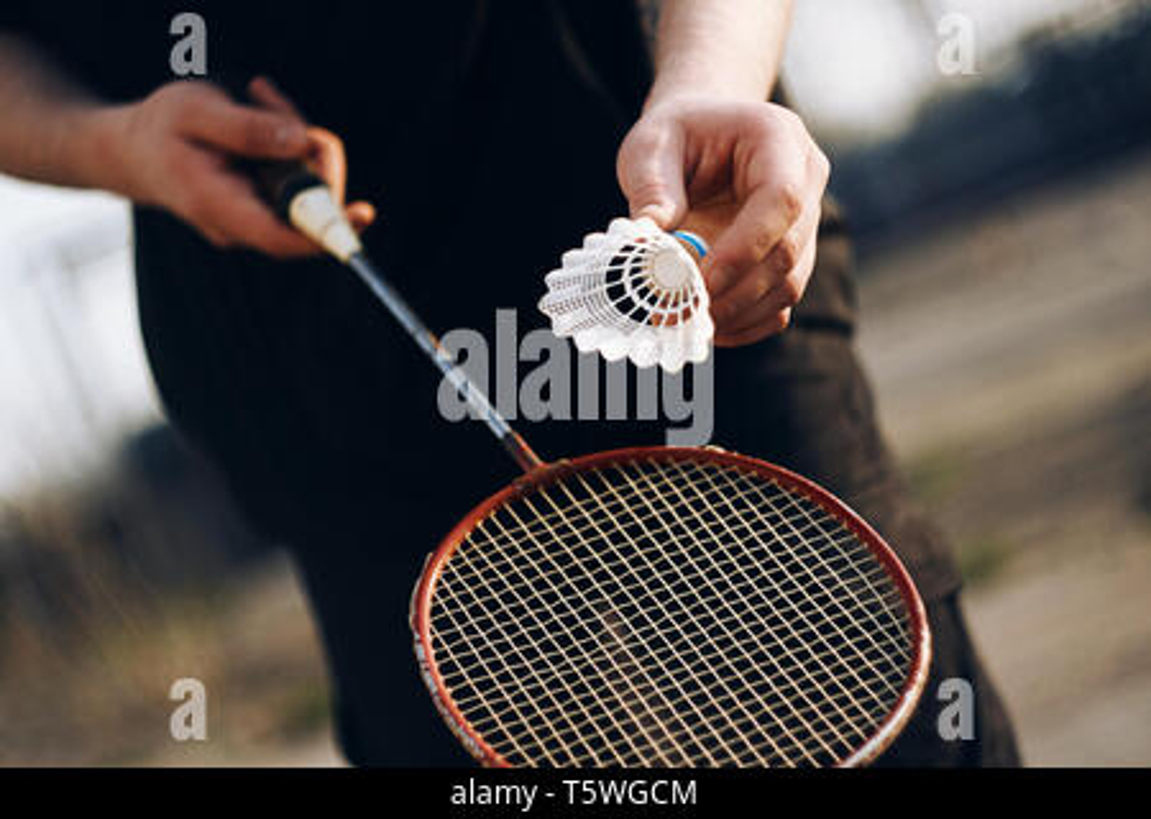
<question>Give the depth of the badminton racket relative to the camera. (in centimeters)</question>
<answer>80.9</answer>
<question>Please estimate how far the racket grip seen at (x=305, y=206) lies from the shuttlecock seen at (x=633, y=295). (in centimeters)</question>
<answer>19.7</answer>
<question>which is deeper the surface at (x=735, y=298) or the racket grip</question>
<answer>racket grip</answer>
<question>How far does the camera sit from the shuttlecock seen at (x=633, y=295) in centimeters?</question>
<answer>74.6</answer>
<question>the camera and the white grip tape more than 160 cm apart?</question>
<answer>No.</answer>
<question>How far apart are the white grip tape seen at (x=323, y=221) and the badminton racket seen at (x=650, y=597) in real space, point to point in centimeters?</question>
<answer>24.1</answer>
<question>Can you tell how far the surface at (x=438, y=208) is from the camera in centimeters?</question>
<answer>84.3</answer>
